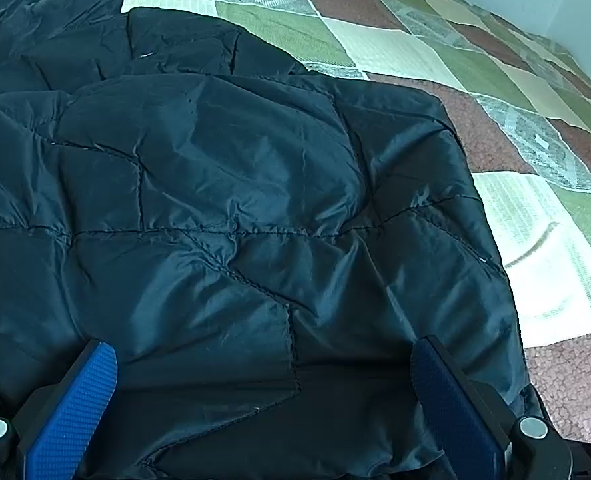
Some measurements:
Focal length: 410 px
Question: Estimate how far point (387, 212) lies from the black quilted jacket @ (140, 203) in the physical scene. Answer in metres. A rough figure will do. Leave out the unit.
Answer: 0.08

Question: Estimate how far point (352, 401) lies from point (112, 145) in the physical scene. Answer in metres. A rough figure will do. Leave out the unit.
Answer: 0.12

Question: Estimate how far point (490, 18) lies from point (336, 145) in the physical scene. Answer in metres. A rough figure will do. Leave out the unit.
Answer: 0.60

Question: Estimate how far point (61, 61) lies from point (504, 249) in the physical scene. Answer in metres. A rough figure will do. Leave out the unit.
Answer: 0.24

Question: How far is the black quilted jacket @ (140, 203) from where the picture was taken, in metres? A rough figure will do. Leave out the unit.
Answer: 0.12

Question: Judge whether point (352, 401) lies more than 0.067 m away from the camera. Write 1 for yes and 0 for no.
Answer: 1

Question: From where the camera stands, is point (61, 61) or point (112, 145) closer?
Answer: point (112, 145)

